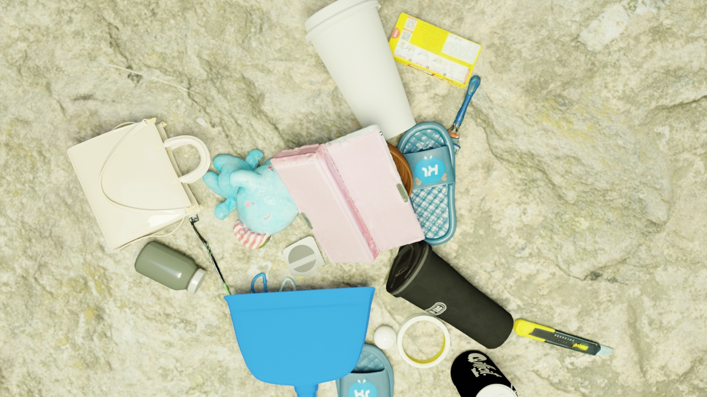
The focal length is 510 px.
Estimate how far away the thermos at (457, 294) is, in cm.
85.9
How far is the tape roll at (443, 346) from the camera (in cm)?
89.8
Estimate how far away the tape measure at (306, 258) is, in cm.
88.6
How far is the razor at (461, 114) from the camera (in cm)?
88.1
